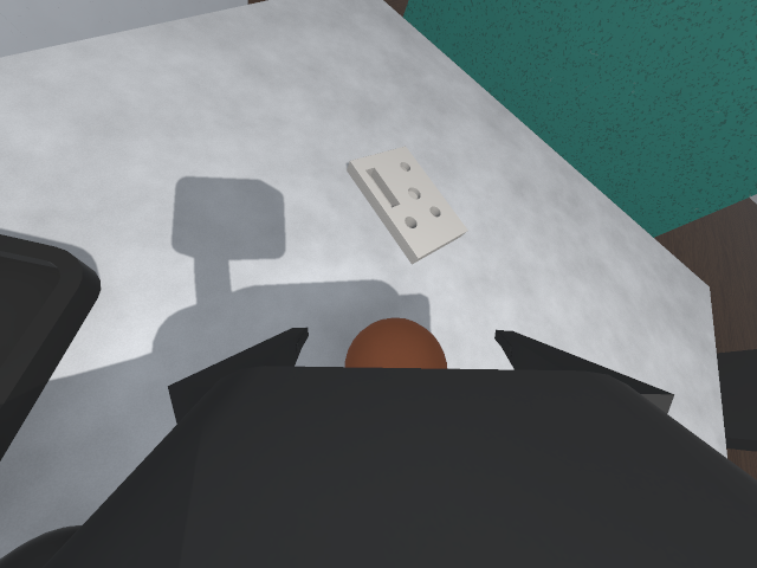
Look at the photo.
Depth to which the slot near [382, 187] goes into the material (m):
0.011 m
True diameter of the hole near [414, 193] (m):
0.014 m
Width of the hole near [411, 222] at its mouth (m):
0.012 m
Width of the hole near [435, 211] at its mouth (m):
0.012 m
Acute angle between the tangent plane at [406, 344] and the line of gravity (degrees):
69°
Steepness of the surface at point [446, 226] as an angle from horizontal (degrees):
0°
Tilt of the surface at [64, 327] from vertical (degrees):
0°
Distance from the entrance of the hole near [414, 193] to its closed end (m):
0.005 m
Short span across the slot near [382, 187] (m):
0.011 m
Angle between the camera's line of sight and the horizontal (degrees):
60°
